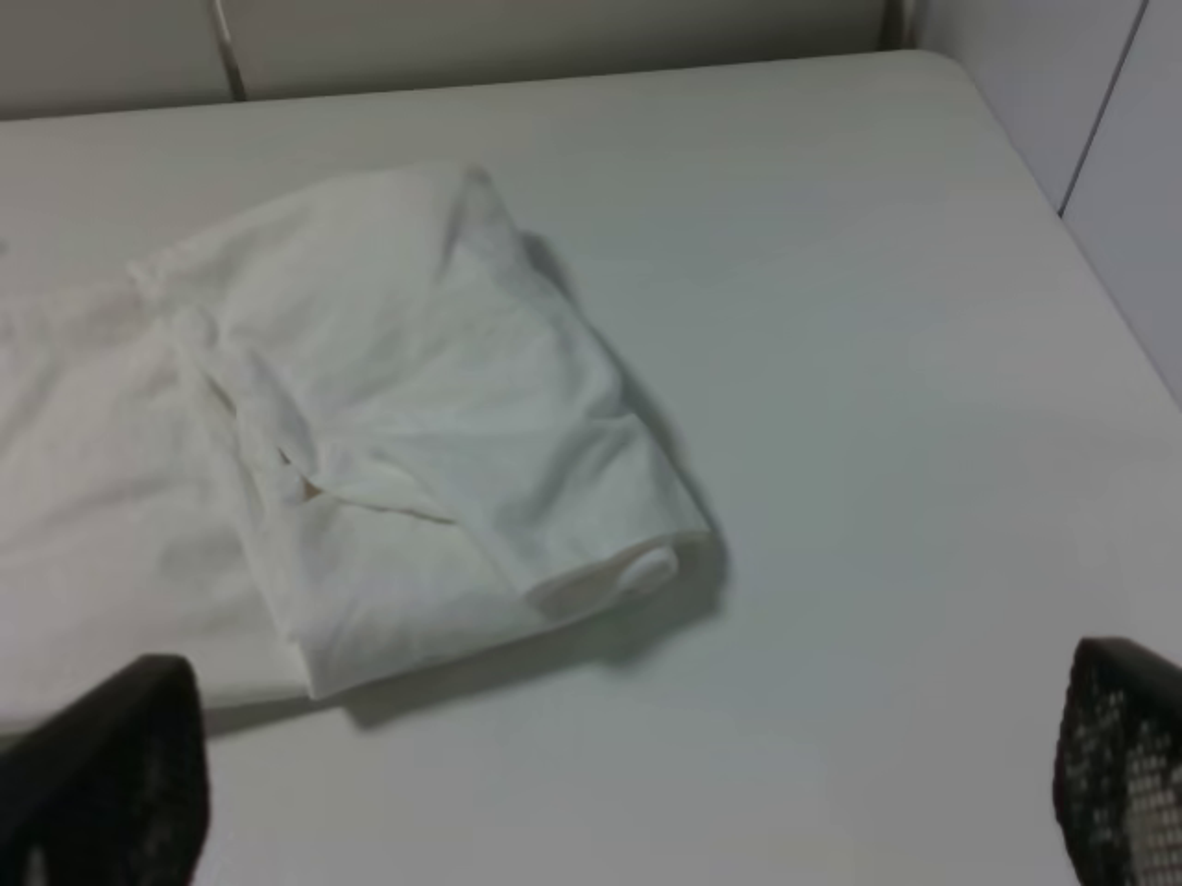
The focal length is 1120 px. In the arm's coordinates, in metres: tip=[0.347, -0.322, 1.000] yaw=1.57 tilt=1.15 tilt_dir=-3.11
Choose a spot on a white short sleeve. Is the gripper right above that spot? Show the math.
White short sleeve: pixel (409, 408)
Where the gripper would land: below the image
Error right in the image ≈ -0.089 m
Error up in the image ≈ 0.286 m
Image right, in the arm's axes = (cos(yaw), sin(yaw)) = (cos(1.57), sin(1.57)) = (0.001, 1.000)
Image up, in the arm's axes = (-sin(yaw), cos(yaw)) = (-1.000, 0.001)
Move = error right * image right + error up * image up = -0.089 * (0.001, 1.000) + 0.286 * (-1.000, 0.001) = (-0.286, -0.089) m
Target = tip + move = (0.347, -0.322) + (-0.286, -0.089) = (0.061, -0.411) m
Length of the move = sqrt((-0.286)^2 + (-0.089)^2) = 0.300 m
Lined up (within 0.02 m)? 0.300 >= 0.02, so no
